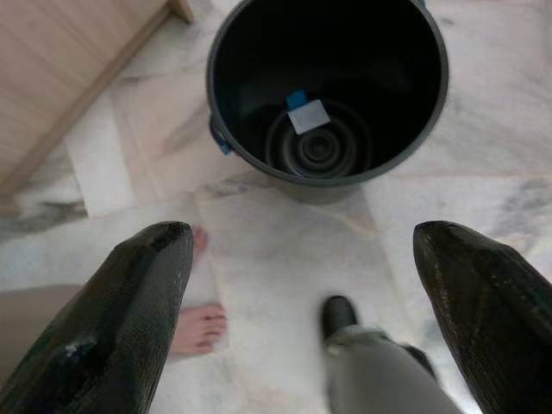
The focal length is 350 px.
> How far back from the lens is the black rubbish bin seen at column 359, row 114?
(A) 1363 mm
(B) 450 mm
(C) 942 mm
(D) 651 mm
D
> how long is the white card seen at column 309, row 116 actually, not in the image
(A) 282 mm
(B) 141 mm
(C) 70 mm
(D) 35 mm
C
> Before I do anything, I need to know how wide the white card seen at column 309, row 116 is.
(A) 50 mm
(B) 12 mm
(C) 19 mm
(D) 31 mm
A
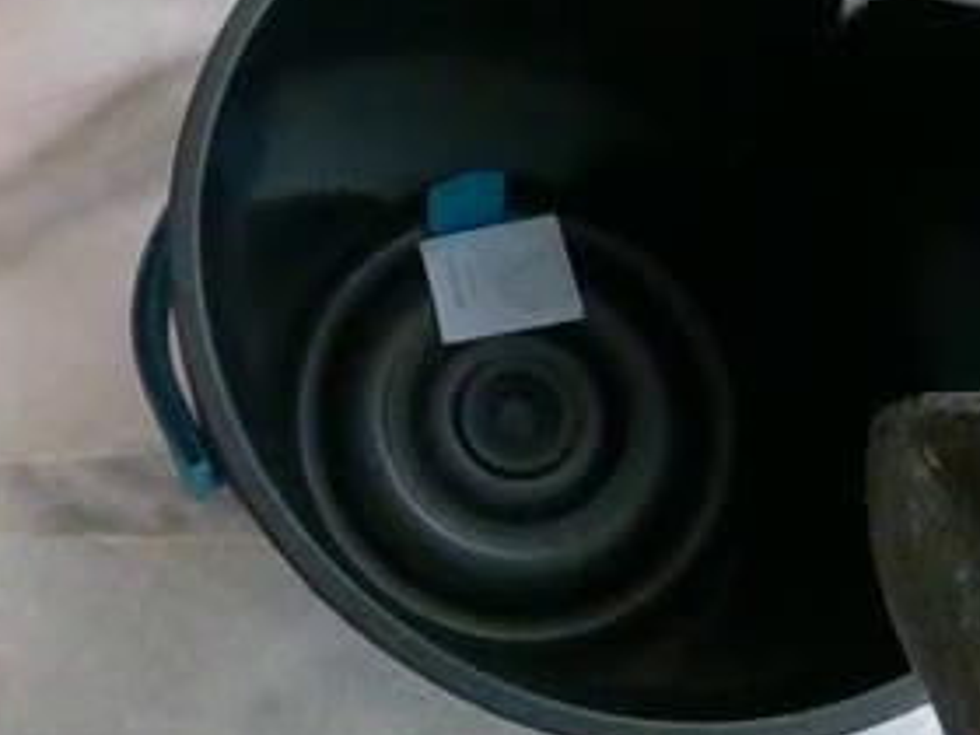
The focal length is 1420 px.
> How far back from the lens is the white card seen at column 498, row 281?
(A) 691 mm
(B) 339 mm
A
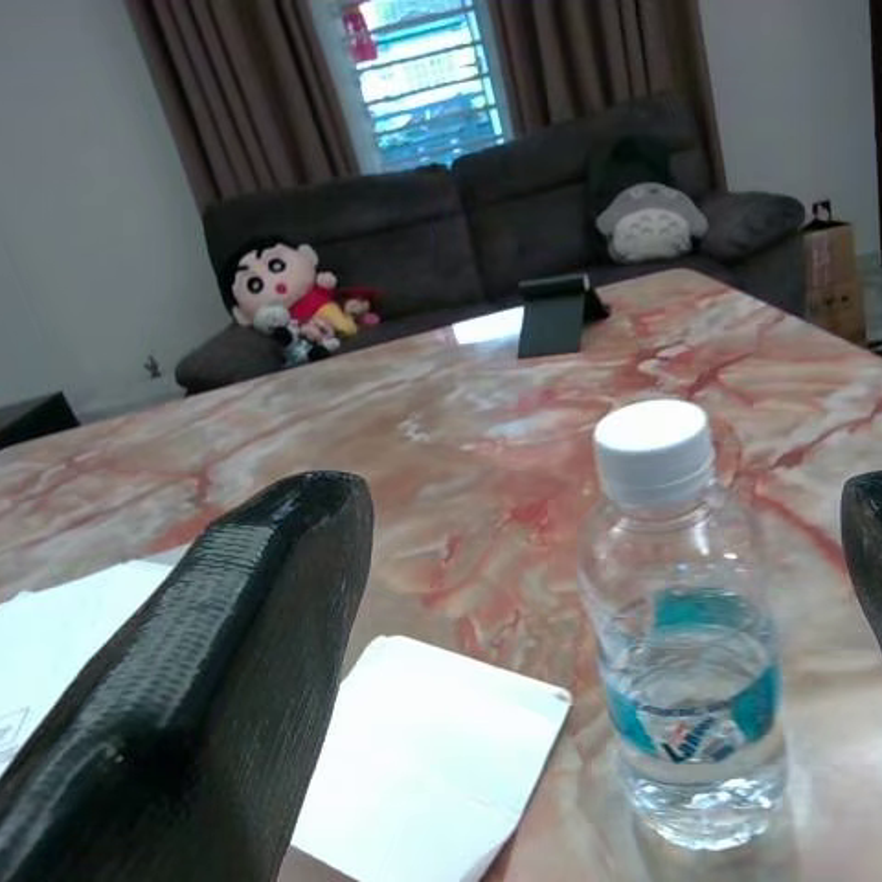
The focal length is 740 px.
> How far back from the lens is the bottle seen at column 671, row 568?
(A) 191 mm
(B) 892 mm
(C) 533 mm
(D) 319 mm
A
